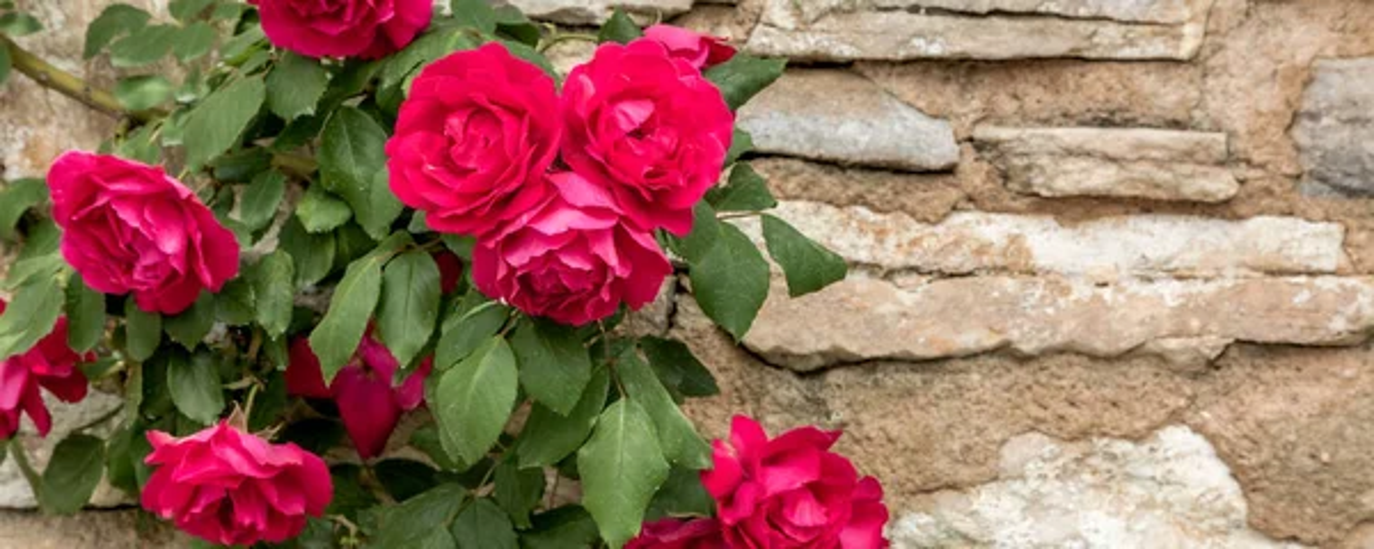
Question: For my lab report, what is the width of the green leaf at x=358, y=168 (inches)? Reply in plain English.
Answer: About 1.2 inches.

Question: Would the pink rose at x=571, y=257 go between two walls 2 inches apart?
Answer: No

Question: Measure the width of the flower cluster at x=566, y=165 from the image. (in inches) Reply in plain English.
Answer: 5.2 inches

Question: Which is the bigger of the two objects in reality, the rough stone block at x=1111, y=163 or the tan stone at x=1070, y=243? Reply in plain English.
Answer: The tan stone is bigger in reality.

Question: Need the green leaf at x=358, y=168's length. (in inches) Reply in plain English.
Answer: around 2.4 inches

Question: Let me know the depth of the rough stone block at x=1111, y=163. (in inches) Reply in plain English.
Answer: Around 43.7 inches.

